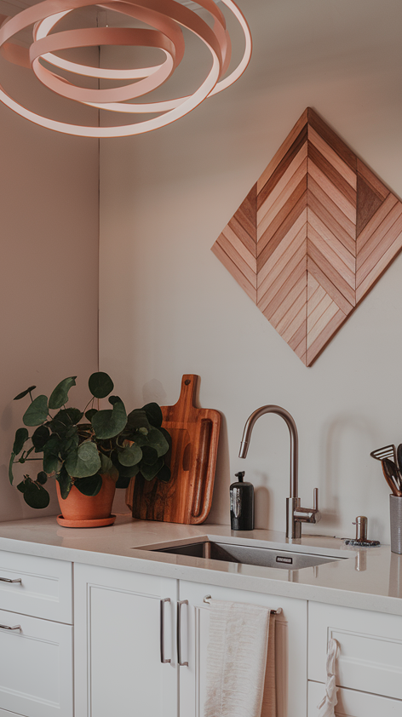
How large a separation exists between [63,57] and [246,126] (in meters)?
0.84

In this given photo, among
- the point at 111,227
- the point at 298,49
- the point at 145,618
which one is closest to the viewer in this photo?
the point at 145,618

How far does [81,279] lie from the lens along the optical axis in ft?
10.1

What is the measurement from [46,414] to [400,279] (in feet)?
3.97

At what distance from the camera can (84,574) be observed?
2176mm

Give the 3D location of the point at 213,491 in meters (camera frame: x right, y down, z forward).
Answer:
(0.04, 0.46, 2.70)

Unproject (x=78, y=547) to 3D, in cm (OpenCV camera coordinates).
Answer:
(-35, 54, 223)

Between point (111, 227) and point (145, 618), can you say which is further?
point (111, 227)

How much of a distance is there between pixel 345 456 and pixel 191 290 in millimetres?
840

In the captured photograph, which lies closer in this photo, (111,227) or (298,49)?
(298,49)

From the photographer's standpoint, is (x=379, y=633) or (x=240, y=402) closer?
(x=379, y=633)

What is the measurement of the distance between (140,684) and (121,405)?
90cm

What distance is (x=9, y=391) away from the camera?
2.78 metres

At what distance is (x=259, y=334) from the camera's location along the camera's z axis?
2.63 m

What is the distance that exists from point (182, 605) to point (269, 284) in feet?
3.64

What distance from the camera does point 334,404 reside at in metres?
2.43

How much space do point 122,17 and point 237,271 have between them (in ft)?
3.54

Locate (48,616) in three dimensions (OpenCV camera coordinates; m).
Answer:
(-0.45, 0.75, 2.27)

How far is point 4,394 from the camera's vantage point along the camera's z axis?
9.05 feet

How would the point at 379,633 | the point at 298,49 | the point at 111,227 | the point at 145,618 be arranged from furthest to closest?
the point at 111,227 > the point at 298,49 > the point at 145,618 > the point at 379,633

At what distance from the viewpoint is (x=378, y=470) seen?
91.5 inches

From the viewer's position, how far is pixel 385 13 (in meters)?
2.40

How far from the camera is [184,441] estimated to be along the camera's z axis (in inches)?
109
